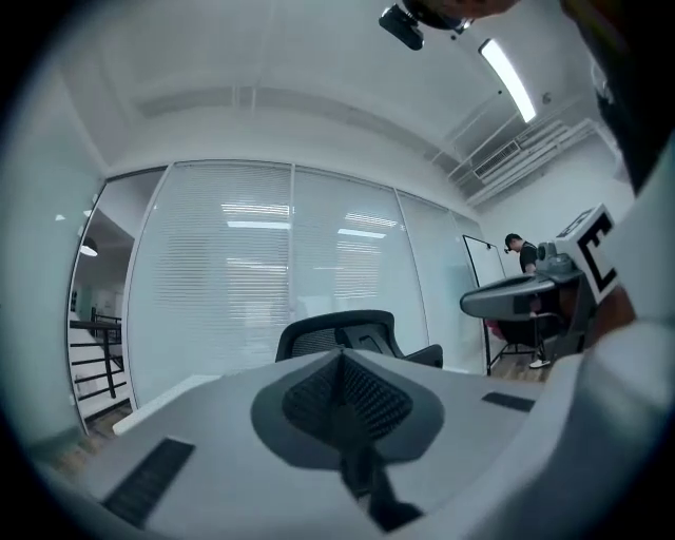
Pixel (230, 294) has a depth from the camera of 82.5 cm.
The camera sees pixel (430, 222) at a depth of 167.7 cm.
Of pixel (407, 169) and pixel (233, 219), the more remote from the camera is pixel (407, 169).
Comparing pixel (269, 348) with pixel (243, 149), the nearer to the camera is pixel (269, 348).
